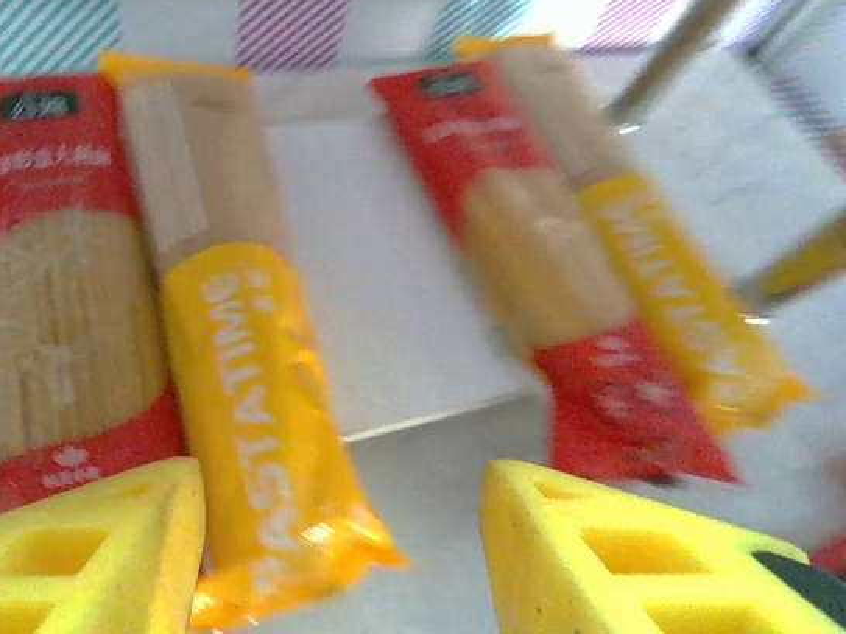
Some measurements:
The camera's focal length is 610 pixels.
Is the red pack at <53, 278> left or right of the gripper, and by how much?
124 millimeters left
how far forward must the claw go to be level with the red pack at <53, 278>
167 millimeters
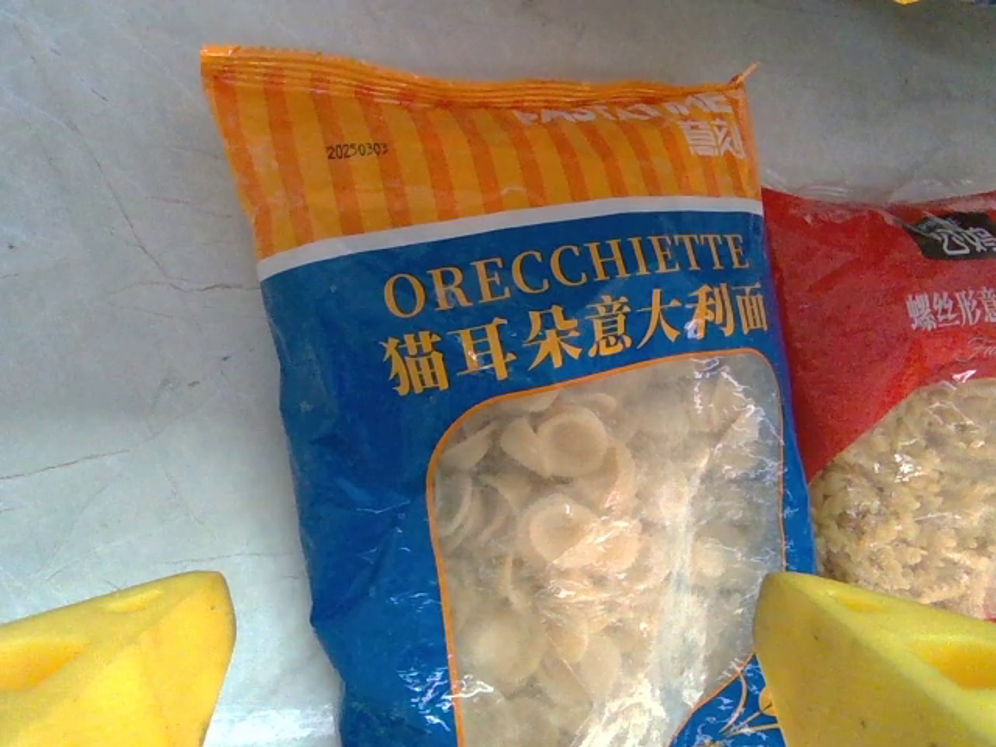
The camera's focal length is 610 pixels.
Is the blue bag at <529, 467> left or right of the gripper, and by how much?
11 millimeters right
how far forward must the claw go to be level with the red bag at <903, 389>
125 millimeters
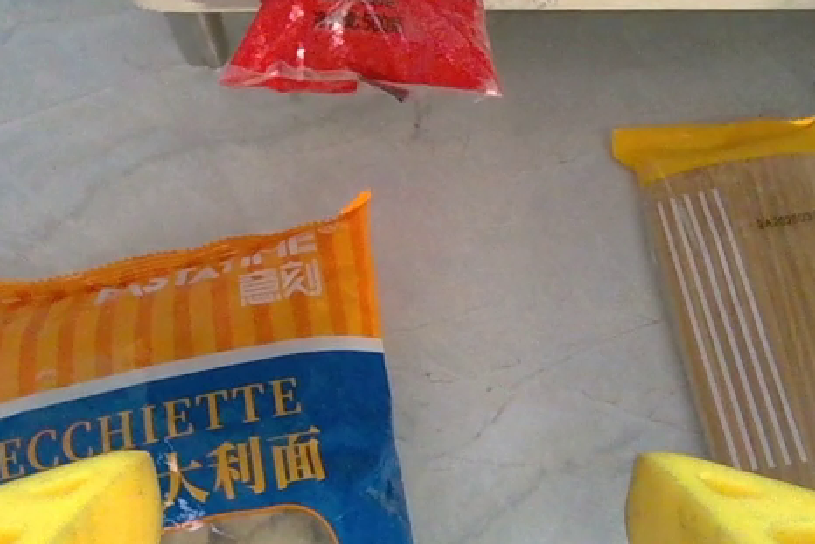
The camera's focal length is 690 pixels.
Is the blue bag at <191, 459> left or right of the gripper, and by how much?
58 millimeters left
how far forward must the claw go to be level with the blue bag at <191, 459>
83 millimeters
